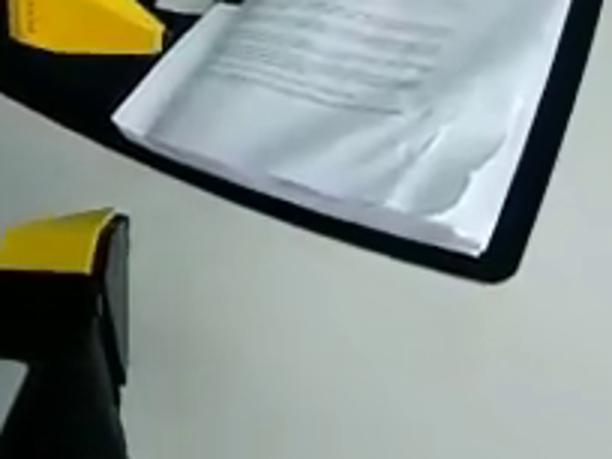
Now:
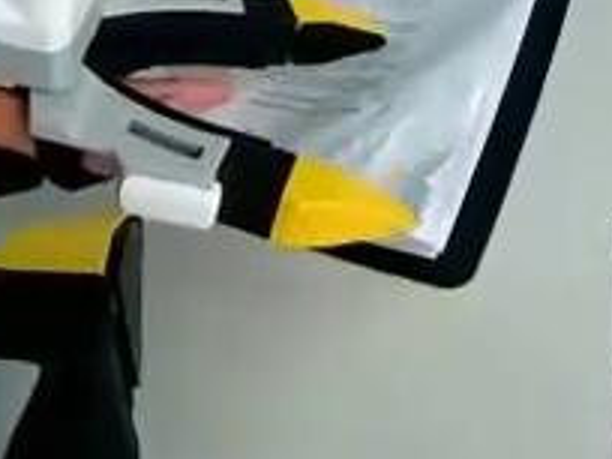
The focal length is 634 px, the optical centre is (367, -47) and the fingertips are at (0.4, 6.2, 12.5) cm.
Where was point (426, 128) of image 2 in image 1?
[468, 134]
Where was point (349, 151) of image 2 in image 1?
[394, 152]
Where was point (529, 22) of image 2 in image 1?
[562, 36]
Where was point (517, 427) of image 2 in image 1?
[552, 414]
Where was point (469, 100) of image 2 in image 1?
[508, 108]
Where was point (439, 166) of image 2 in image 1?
[480, 170]
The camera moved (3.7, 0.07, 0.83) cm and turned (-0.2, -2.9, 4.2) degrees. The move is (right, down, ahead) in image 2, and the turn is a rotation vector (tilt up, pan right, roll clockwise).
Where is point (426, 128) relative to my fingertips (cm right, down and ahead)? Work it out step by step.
Same point in image 1: (468, 134)
Lens distortion: small
Without the rotation = (468, 134) rotated by (0.2, 2.9, -4.2) degrees = (514, 124)
Shift in x = 514 - 426 = 88 px
Pixels from centre = 514 - 367 = 147 px
Depth = (focal length × move right - pixels from centre × move ahead) / shift = (634 × 3.7 - 147 × 0.83) / 88 = (2345.8 - 122.01) / 88 = 2223.79 / 88 = 25.3 cm
Right of the camera ≈ 2.5 cm
Down from the camera ≈ 7.2 cm
Offset = (right, down, depth) - fingertips = (2.5, 7.2, 25.3) - (0.4, 6.2, 12.5) = (2.1, 1.0, 12.8) cm
Would closing now pinch that exact spot? no
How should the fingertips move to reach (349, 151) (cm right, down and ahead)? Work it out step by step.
Same point in image 1: (394, 152)
Lens distortion: small
Without the rotation = (394, 152) rotated by (0.2, 2.9, -4.2) degrees = (441, 147)
Shift in x = 441 - 349 = 92 px
Pixels from centre = 441 - 367 = 74 px
Depth = (focal length × move right - pixels from centre × move ahead) / shift = (634 × 3.7 - 74 × 0.83) / 92 = (2345.8 - 61.42) / 92 = 2284.38 / 92 = 24.8 cm
Right of the camera ≈ -0.7 cm
Down from the camera ≈ 8.1 cm
Offset = (right, down, depth) - fingertips = (-0.7, 8.1, 24.8) - (0.4, 6.2, 12.5) = (-1.1, 1.9, 12.3) cm
Would closing now pinch that exact spot? no
